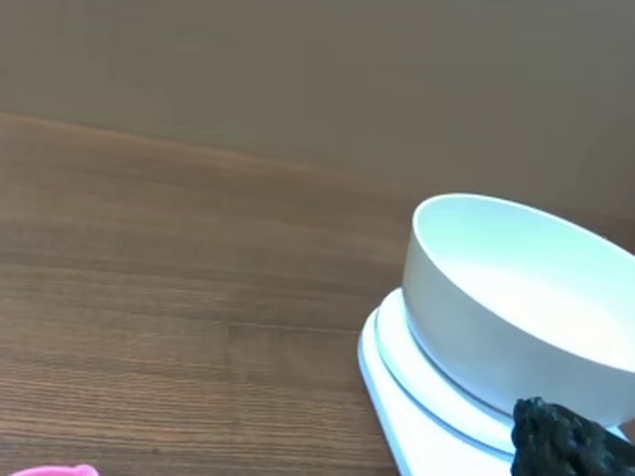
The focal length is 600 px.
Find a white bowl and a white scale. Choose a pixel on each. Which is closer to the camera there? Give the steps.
White bowl: at (549, 318), depth ≈ 39.4 cm
White scale: at (446, 434), depth ≈ 31.3 cm
Compare the depths: 31.3 < 39.4
Closer: white scale
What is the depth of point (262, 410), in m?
0.330
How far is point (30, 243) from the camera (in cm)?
40.8
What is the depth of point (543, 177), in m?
0.696
